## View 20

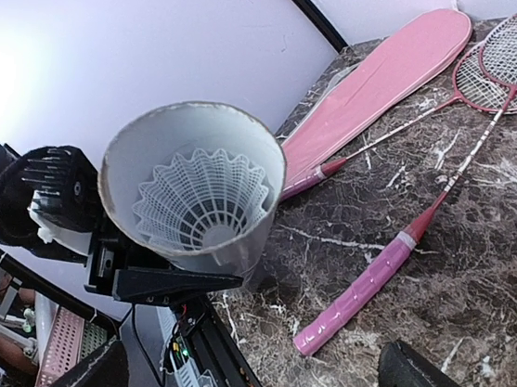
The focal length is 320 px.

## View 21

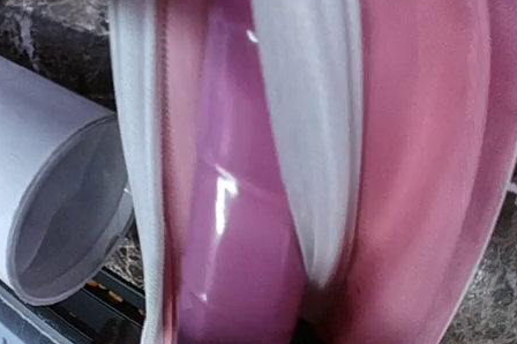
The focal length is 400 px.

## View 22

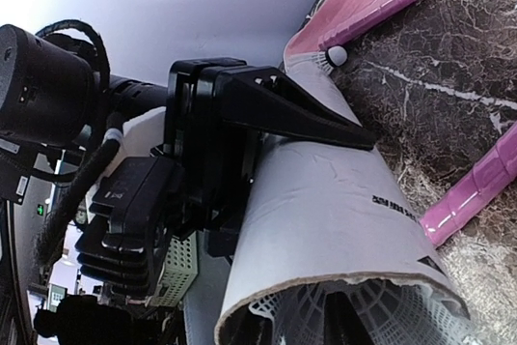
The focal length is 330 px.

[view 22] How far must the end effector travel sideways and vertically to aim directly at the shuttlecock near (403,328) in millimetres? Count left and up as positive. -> (-35, -13)
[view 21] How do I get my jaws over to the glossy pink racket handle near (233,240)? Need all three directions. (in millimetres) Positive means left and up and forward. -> (-5, 41, -9)
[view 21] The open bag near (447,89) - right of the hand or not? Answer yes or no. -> yes
